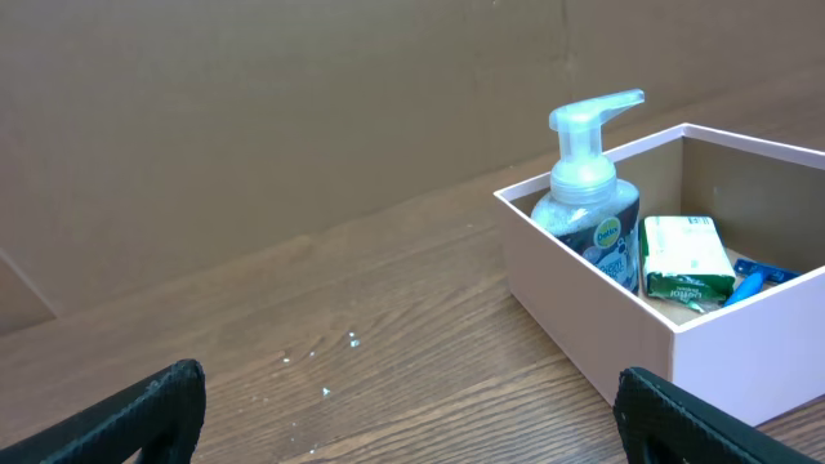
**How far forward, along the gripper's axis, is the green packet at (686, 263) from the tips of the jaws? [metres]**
0.205 m

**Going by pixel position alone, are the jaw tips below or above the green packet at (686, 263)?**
below

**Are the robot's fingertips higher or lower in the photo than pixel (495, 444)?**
higher

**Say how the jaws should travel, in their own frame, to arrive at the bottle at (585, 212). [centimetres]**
11.8 cm right, then 4.0 cm down, then 19.3 cm forward

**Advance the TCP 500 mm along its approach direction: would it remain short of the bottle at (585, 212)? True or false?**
false

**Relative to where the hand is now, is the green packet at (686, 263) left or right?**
right

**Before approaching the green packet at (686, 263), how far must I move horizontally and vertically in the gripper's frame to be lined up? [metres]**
0.208 m right, then 0.088 m down

